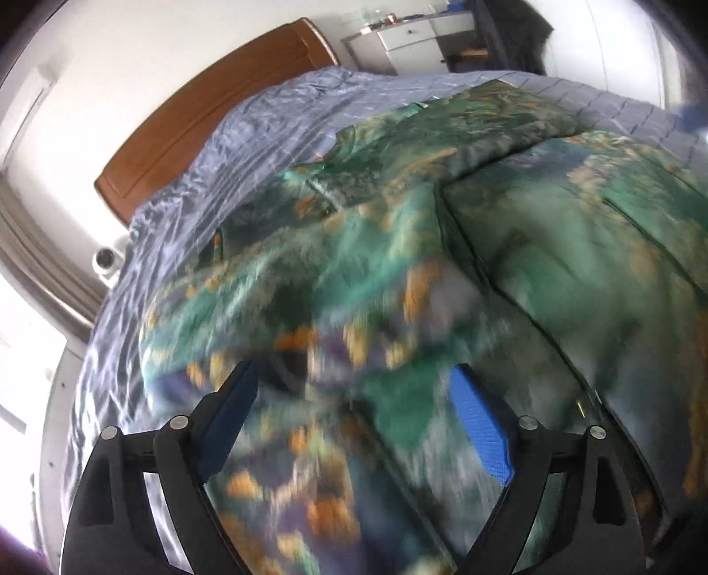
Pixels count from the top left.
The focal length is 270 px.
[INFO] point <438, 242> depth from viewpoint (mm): 141
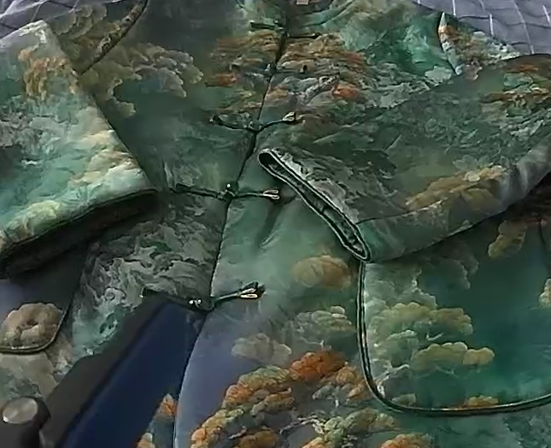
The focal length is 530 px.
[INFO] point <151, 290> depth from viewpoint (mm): 344
